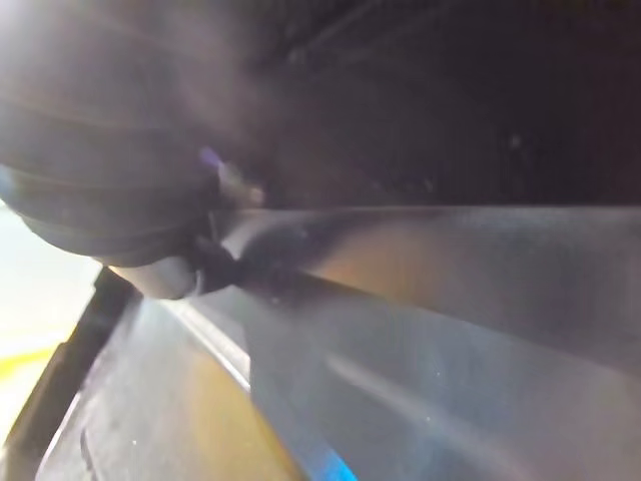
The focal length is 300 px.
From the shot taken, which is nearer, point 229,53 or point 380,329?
point 229,53

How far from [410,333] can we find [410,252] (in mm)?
18

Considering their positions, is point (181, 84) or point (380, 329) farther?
point (380, 329)

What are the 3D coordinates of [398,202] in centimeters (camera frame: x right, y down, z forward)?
(1.9, -1.1, 6.7)

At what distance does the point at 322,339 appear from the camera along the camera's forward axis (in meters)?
0.086

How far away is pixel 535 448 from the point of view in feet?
0.166

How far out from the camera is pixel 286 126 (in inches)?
2.73

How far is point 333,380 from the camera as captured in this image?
7.9 centimetres

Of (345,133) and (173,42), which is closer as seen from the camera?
(173,42)

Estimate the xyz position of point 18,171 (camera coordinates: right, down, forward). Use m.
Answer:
(-0.046, -0.013, 0.047)

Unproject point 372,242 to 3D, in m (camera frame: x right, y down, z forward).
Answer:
(0.014, -0.003, 0.073)

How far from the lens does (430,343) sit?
0.207 feet

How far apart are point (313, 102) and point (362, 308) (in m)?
0.049

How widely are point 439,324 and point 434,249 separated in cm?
1.6

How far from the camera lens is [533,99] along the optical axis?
0.150ft

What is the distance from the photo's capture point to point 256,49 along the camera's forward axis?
0.165ft

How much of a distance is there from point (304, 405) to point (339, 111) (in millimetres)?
78

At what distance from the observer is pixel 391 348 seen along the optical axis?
69 mm

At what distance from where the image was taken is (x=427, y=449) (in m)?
0.061

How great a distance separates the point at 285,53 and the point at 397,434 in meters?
0.079
